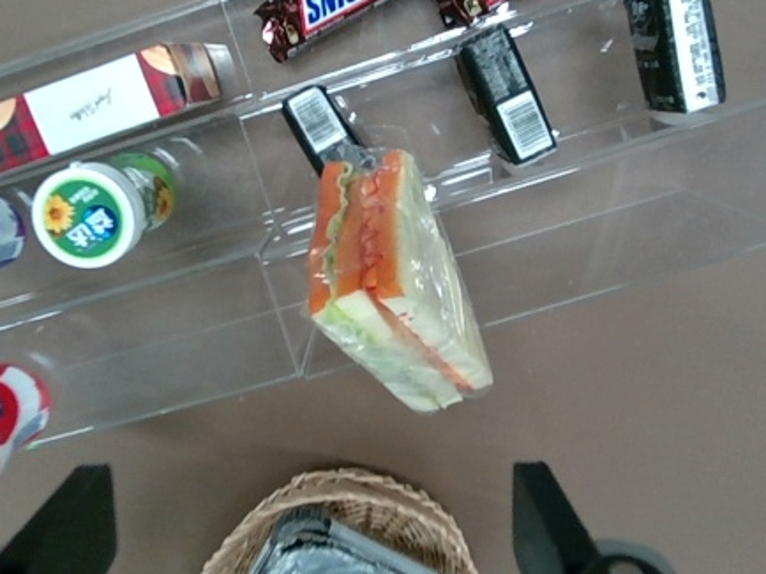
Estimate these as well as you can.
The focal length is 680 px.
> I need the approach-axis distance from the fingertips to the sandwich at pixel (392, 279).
The forward offset of the sandwich at pixel (392, 279) from the gripper's fingertips along the tool axis is 116 millimetres.
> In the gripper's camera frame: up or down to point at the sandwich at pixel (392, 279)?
In the camera picture, the jaws need to travel toward the sandwich at pixel (392, 279) by going up.
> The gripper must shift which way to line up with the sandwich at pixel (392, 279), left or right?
Relative to my fingers, the sandwich at pixel (392, 279) is on my right.
